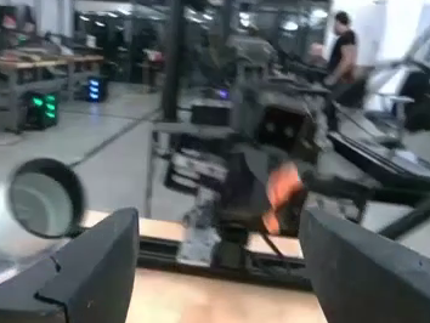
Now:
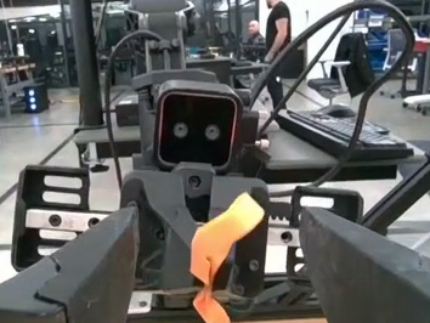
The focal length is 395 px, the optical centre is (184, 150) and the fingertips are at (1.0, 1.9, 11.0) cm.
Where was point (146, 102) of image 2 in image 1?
[248, 102]
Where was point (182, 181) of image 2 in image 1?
[267, 158]
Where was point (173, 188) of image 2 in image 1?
[261, 161]
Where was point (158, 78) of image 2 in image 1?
[254, 91]
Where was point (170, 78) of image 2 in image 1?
[266, 91]
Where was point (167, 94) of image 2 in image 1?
[267, 104]
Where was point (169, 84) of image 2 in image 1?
[267, 96]
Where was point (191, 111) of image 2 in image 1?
[278, 116]
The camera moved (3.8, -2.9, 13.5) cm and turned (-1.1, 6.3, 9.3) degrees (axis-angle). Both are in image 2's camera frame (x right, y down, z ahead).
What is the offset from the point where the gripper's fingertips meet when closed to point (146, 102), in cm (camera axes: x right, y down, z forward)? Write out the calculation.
In image 1: (248, 102)
Lens distortion: small
Without the rotation = (248, 102) rotated by (1.1, -6.3, -9.3) degrees = (195, 89)
Shift in x = 195 − 146 = 49 px
Pixels from centre = 195 − 184 = 11 px
Depth = (focal length × move right − pixels from centre × move ahead) / shift = (395 × 3.8 − 11 × 13.5) / 49 = (1501 − 148.5) / 49 = 1352.5 / 49 = 27.6 cm
Right of the camera = (x − centre x) × depth / focal length = (146 − 184) × 27.6 / 395 = -2.7 cm
Down from the camera = (y − centre y) × depth / focal length = (102 − 150) × 27.6 / 395 = -3.4 cm
From the fingertips = (right, down, depth) − fingertips = (-2.7, -3.4, 27.6) − (1.0, 1.9, 11.0) = (-3.7, -5.3, 16.6) cm
Between the fingers? no
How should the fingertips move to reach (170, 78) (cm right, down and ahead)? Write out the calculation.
In image 1: (266, 91)
Lens distortion: small
Without the rotation = (266, 91) rotated by (1.1, -6.3, -9.3) degrees = (211, 75)
Shift in x = 211 − 170 = 41 px
Pixels from centre = 211 − 184 = 27 px
Depth = (focal length × move right − pixels from centre × move ahead) / shift = (395 × 3.8 − 27 × 13.5) / 41 = (1501 − 364.5) / 41 = 1136.5 / 41 = 27.7 cm
Right of the camera = (x − centre x) × depth / focal length = (170 − 184) × 27.7 / 395 = -1.0 cm
Down from the camera = (y − centre y) × depth / focal length = (78 − 150) × 27.7 / 395 = -5.0 cm
From the fingertips = (right, down, depth) − fingertips = (-1.0, -5.0, 27.7) − (1.0, 1.9, 11.0) = (-2.0, -6.9, 16.7) cm
Between the fingers? no
